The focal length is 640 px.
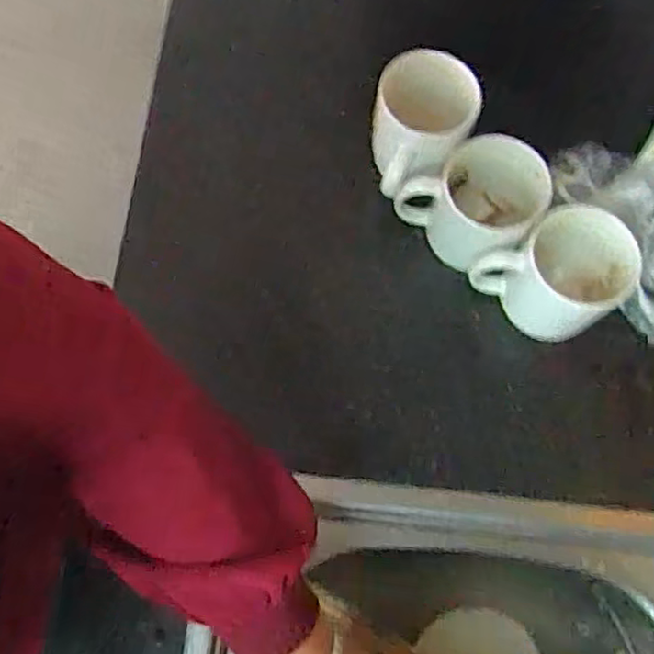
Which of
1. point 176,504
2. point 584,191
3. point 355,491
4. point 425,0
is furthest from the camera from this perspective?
point 425,0

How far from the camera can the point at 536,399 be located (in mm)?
488

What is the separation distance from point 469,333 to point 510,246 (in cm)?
7.7

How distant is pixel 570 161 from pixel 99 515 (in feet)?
1.404

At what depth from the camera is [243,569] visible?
325mm

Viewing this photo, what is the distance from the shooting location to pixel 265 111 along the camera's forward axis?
25.42 inches

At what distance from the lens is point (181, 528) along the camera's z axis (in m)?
0.326

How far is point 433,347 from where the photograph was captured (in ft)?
1.627

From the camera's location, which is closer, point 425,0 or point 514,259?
point 514,259

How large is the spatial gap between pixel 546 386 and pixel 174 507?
301 millimetres

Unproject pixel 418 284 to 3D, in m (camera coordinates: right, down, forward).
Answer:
(0.073, -0.034, 0.513)

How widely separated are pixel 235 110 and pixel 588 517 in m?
0.489

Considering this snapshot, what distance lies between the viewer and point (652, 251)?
49.2cm

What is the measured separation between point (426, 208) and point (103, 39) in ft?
5.337

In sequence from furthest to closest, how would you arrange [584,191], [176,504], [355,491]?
[584,191] > [355,491] > [176,504]

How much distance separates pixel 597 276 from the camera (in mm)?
483

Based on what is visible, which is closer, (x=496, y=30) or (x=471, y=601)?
(x=471, y=601)

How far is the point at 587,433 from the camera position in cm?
48.0

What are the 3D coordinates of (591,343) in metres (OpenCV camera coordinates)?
(0.204, 0.013, 0.495)

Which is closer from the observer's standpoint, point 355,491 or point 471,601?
point 355,491

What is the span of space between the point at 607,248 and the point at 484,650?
0.326 m

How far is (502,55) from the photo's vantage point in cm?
107.8

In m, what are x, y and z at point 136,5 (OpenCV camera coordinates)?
(-0.513, -0.864, 1.735)
